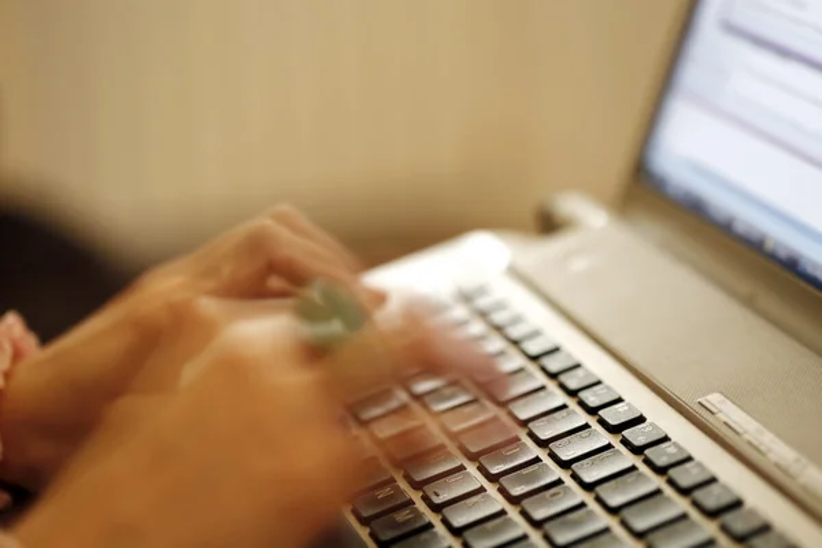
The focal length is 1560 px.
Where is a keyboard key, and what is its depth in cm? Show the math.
Position in the image: (507, 461)
Opposite edges: (480, 470), (533, 451)
Apparent size = √((533 − 480)² + (470 − 451)²) = 56 px
Physical size ≈ 1.4 cm
Depth = focal length × physical size ÷ apparent size = 1560 × 1.4 ÷ 56 = 39.0 cm
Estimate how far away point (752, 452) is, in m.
0.38
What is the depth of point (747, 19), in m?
0.44
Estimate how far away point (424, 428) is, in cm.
40.1
